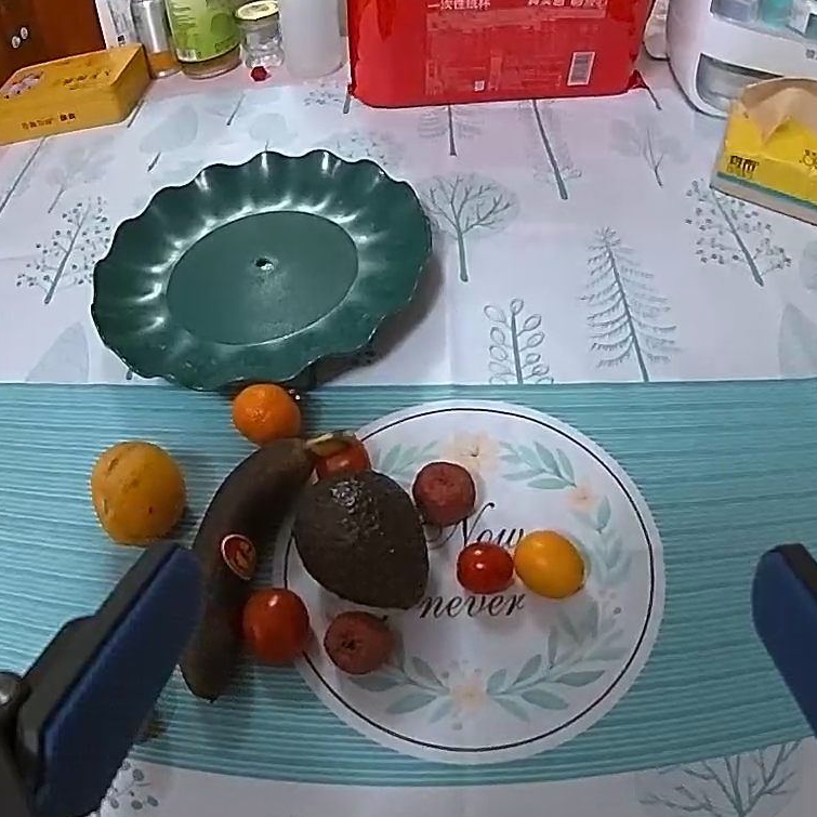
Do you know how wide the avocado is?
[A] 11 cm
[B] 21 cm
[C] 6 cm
[C]
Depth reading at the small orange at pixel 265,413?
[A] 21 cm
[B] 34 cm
[B]
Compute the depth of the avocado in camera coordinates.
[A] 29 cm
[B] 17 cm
[A]
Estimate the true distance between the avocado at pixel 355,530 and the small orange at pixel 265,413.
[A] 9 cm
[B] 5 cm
[A]
